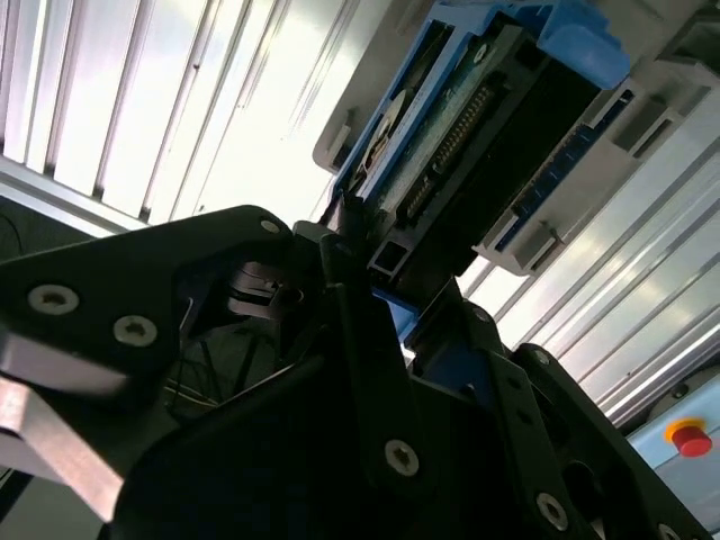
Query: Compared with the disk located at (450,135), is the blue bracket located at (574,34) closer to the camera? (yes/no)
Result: yes
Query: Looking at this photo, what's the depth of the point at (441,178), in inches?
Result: I'd say 4.5 in.
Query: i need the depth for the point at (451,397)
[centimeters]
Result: It's roughly 8.9 cm from the lens.
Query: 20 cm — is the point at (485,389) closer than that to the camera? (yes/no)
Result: yes
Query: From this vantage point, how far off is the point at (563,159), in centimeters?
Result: About 31.9 cm from the camera.
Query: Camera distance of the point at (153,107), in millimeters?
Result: About 332 mm.
